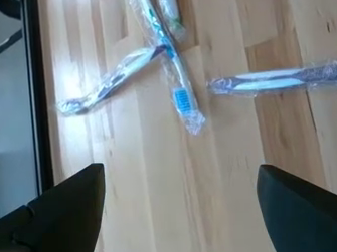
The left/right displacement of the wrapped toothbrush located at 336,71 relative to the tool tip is 0.12 m to the right.
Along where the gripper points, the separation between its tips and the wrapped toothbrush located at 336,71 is 0.14 m.
